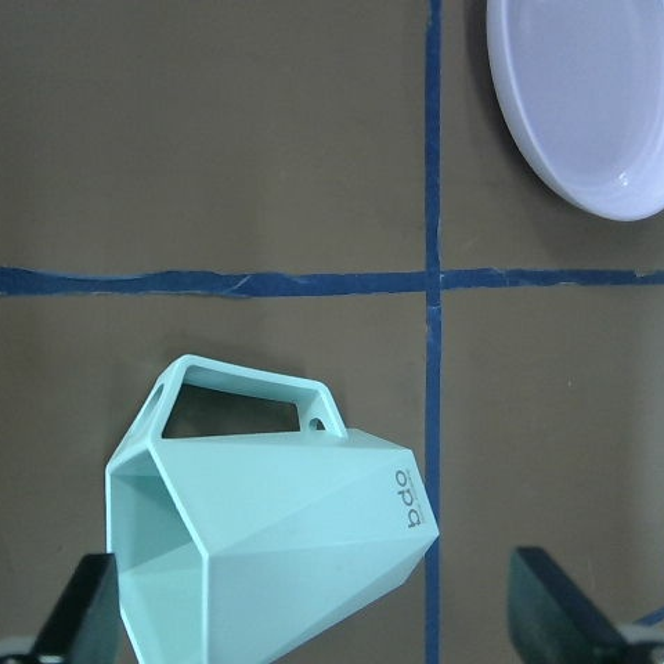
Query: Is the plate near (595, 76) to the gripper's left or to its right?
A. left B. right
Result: B
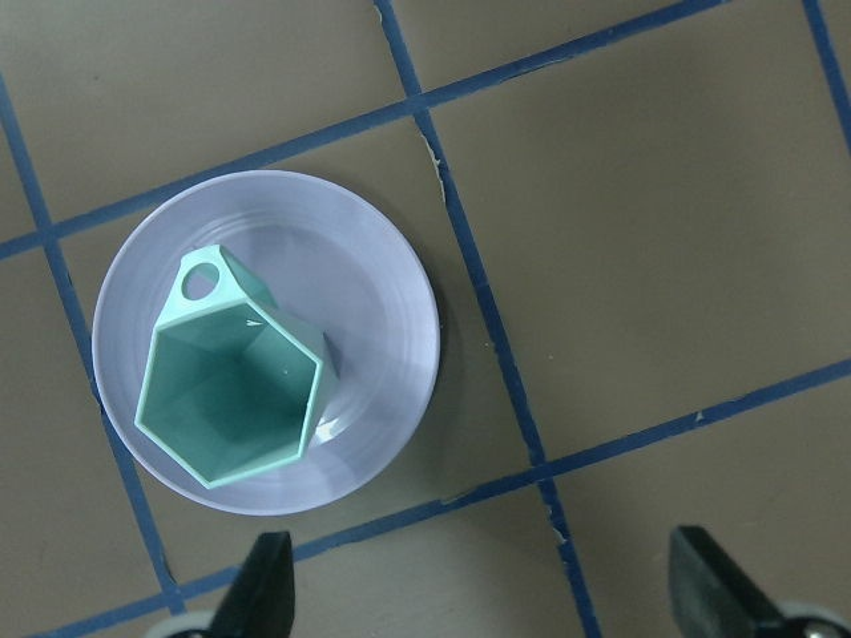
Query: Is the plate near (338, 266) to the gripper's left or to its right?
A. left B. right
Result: A
